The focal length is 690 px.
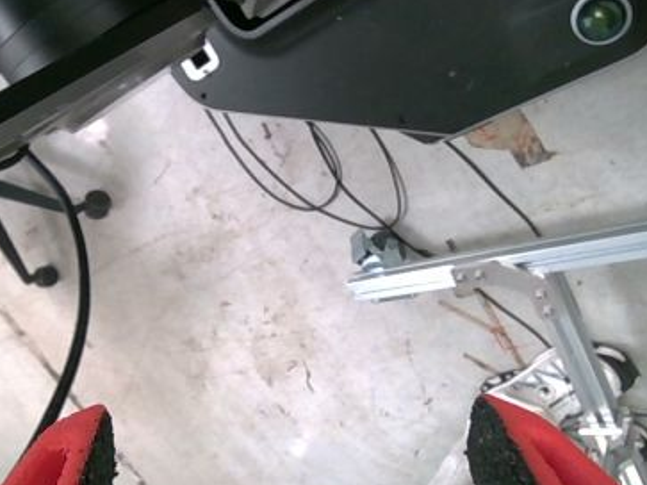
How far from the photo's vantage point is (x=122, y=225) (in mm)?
1656

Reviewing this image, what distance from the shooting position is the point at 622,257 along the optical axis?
982mm

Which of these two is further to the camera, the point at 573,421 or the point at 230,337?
the point at 230,337

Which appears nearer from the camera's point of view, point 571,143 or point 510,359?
point 571,143

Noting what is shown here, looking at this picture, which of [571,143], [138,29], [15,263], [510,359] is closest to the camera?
[138,29]

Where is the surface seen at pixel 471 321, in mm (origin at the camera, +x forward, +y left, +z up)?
(1337, -273, -150)

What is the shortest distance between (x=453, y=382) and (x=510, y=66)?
834mm

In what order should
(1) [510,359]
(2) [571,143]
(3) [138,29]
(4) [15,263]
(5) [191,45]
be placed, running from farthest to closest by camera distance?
1. (4) [15,263]
2. (1) [510,359]
3. (2) [571,143]
4. (5) [191,45]
5. (3) [138,29]

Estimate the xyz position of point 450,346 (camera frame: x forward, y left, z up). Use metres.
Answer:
(1.391, -0.244, -0.206)

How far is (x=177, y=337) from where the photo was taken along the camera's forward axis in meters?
1.79

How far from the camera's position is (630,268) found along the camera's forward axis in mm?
1126

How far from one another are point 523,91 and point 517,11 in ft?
0.27

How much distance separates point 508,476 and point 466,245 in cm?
118.6

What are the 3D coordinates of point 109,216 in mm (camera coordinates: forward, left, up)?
(1661, 531, 64)

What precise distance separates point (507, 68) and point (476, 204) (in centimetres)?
46.6

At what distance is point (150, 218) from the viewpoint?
5.232 ft

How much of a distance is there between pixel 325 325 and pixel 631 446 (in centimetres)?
62.8

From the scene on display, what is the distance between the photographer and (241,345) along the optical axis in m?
1.69

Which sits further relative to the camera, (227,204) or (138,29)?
(227,204)

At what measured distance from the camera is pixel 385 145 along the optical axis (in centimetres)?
121.6

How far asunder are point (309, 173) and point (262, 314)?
1.358 ft

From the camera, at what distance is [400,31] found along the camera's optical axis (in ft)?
2.51

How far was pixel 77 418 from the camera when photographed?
3.41 inches
